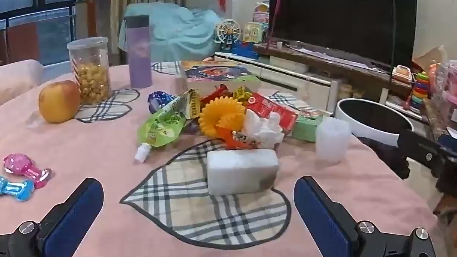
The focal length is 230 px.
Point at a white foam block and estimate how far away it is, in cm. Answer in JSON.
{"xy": [240, 172], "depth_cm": 23.6}
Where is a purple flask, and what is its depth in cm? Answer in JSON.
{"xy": [139, 51], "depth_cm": 55.8}
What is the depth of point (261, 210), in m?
0.227
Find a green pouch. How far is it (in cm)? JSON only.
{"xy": [161, 128], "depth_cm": 31.9}
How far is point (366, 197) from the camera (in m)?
0.223
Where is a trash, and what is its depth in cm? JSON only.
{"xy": [220, 117], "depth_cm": 32.3}
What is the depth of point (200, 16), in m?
2.174
